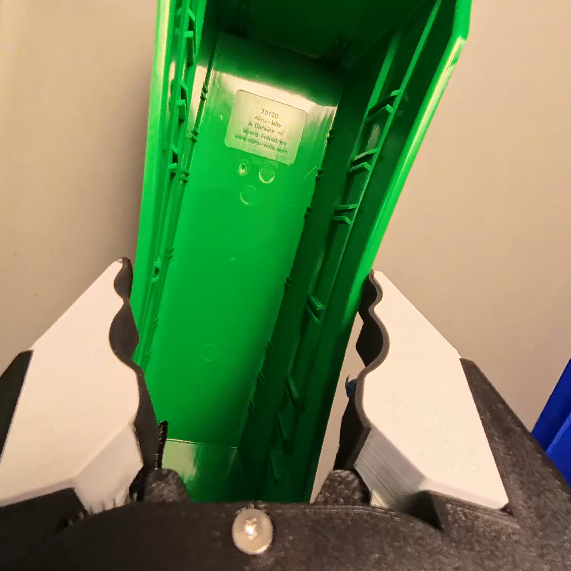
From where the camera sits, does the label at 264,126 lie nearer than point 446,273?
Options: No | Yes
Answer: Yes
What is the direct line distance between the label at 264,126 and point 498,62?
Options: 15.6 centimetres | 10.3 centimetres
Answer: 15.6 centimetres
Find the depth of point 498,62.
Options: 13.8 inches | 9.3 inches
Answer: 9.3 inches
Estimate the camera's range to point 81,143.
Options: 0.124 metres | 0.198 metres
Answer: 0.198 metres
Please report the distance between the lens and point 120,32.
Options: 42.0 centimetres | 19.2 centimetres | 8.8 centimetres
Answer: 19.2 centimetres
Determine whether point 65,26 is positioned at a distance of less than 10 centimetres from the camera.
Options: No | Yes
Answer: No
